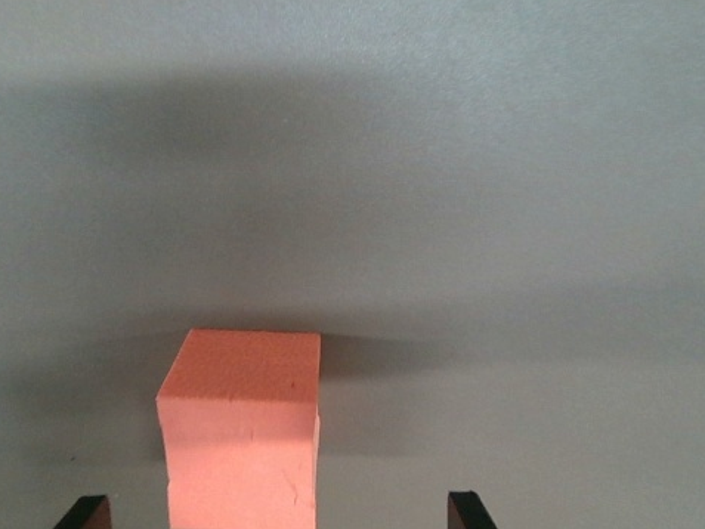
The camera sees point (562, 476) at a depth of 29.3 centimeters.
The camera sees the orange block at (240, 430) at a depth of 21.2 centimeters.
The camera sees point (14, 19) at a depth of 22.0 centimeters.
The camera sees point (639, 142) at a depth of 24.1 centimeters.
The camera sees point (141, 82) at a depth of 22.8 centimeters.
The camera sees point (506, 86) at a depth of 23.3 centimeters.
